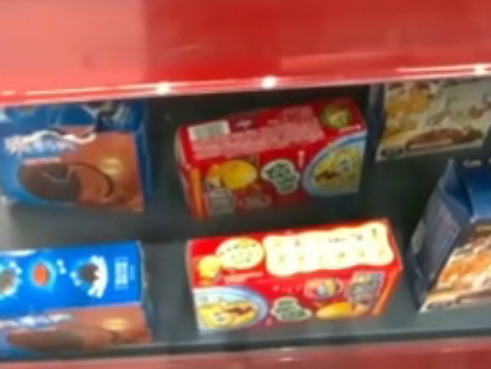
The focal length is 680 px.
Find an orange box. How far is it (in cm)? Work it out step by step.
Position in the image: (305, 274)
Edges: (191, 287), (399, 265)
Size in pixels = sqrt((399 - 191)**2 + (287 - 265)**2) = 209 px
True size ~ 15.0 cm
Depth = focal length * true size / size in pixels = 680 * 15.0 / 209 = 48.8 cm
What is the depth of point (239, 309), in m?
0.508
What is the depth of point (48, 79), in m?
0.223
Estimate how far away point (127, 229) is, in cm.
59.8
